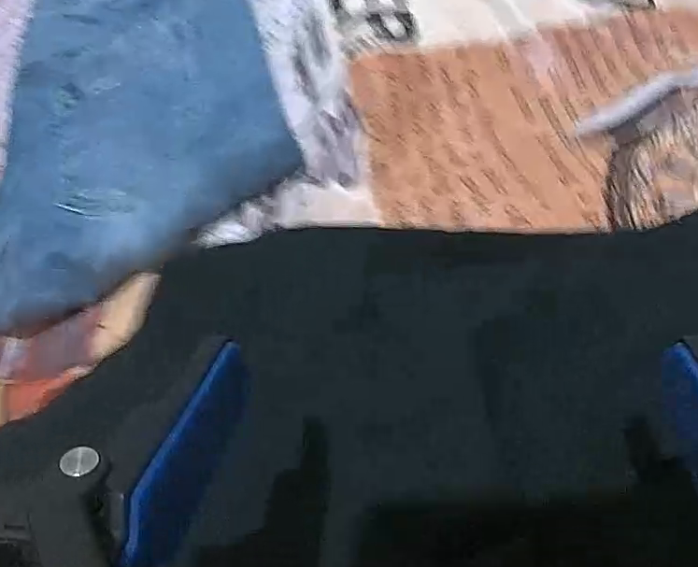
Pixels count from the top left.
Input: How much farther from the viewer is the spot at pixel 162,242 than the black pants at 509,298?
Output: 10.7 centimetres
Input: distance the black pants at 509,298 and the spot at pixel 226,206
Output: 15.6 centimetres
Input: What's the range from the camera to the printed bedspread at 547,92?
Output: 25.8 centimetres
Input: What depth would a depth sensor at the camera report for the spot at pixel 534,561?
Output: 14.2 centimetres
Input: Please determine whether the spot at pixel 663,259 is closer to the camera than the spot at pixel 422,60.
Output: Yes
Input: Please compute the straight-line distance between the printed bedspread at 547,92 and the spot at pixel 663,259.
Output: 11.9 centimetres
